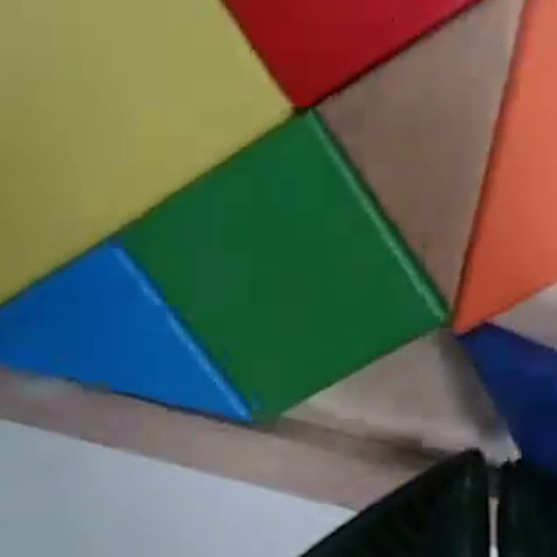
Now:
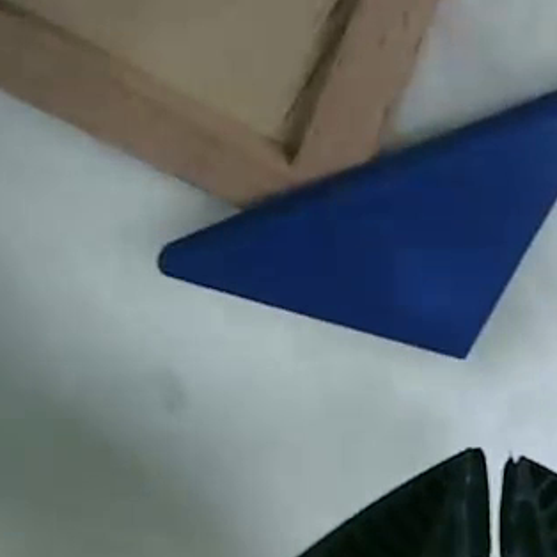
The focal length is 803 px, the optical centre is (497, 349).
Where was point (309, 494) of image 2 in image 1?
out of view
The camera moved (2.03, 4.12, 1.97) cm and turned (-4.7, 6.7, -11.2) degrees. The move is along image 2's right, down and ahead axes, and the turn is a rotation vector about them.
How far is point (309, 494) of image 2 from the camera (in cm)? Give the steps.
In image 1: out of view, so can't triangulate
Depth by eye ≈ 17.2 cm
